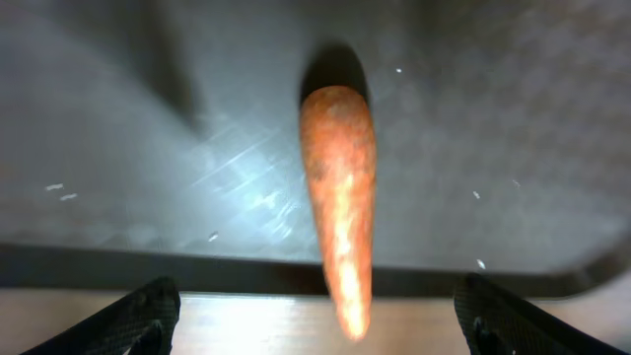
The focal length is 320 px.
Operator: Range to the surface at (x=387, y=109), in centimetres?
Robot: 13.0 cm
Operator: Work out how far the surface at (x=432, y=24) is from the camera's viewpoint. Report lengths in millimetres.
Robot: 114 mm
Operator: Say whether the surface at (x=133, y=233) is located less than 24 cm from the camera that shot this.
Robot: yes
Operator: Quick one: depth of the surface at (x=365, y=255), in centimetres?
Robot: 12.9 cm
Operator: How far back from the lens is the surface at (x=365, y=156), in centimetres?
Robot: 11.2 cm
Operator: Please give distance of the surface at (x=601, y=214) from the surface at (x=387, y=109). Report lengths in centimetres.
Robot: 16.5 cm
